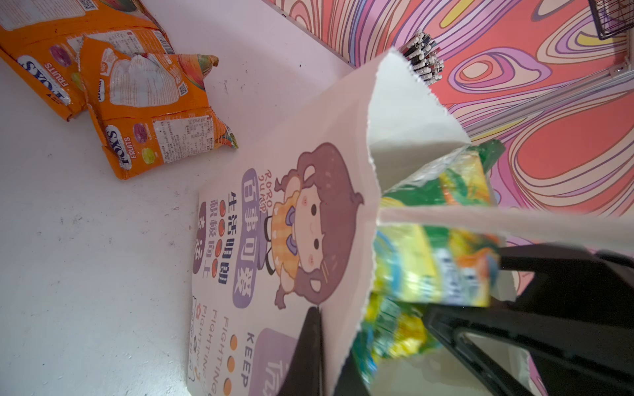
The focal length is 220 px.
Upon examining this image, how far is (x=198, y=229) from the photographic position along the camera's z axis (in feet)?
0.847

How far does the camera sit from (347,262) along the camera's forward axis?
0.251 feet

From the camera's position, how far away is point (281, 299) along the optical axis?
10.8 cm

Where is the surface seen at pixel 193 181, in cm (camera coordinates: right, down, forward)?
(-16.2, -1.6, 28.5)

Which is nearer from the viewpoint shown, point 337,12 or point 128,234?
point 128,234

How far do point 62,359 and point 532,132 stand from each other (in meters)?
1.092

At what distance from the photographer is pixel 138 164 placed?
23.6 centimetres

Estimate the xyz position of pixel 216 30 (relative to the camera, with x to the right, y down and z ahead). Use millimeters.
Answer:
(-162, -241, 349)

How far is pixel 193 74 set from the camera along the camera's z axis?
24.5 cm

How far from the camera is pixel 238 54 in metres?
0.365

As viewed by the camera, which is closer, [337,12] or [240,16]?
[240,16]

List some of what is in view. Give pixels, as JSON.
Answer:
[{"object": "green pouch", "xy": [436, 267]}]

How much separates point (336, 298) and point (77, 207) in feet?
0.924

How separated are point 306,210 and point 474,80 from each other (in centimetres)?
78.2

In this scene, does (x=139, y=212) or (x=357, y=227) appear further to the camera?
(x=139, y=212)

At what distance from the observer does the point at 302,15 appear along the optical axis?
483 mm

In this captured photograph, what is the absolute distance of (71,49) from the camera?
214mm

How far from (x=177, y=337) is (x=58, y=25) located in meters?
0.313
